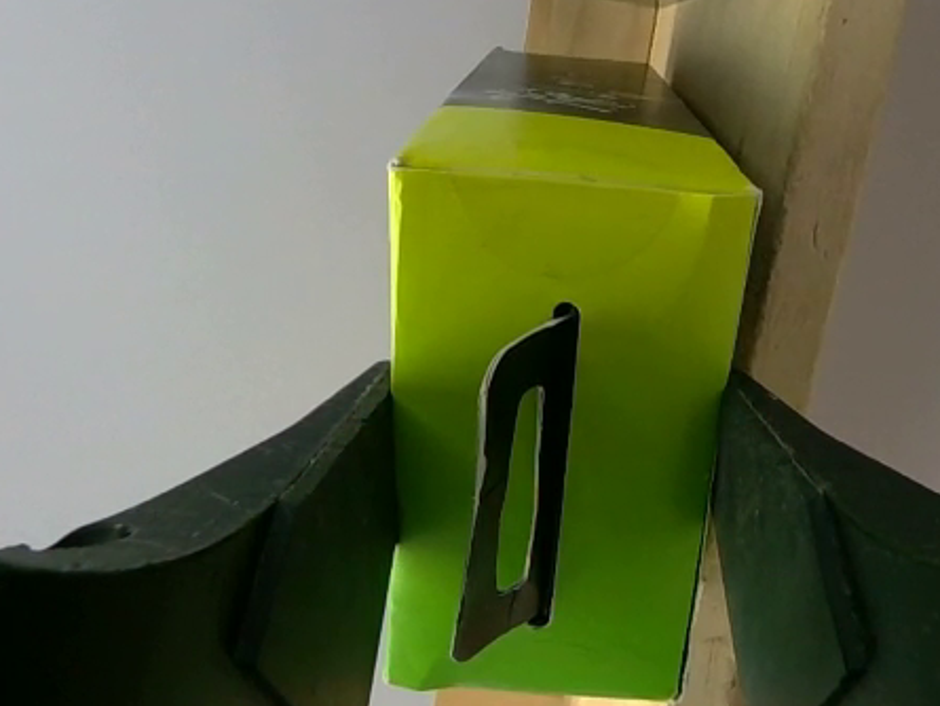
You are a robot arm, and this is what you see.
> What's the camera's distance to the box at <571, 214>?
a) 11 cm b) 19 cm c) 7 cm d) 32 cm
a
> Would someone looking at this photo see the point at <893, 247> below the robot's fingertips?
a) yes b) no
b
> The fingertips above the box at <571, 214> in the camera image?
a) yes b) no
b
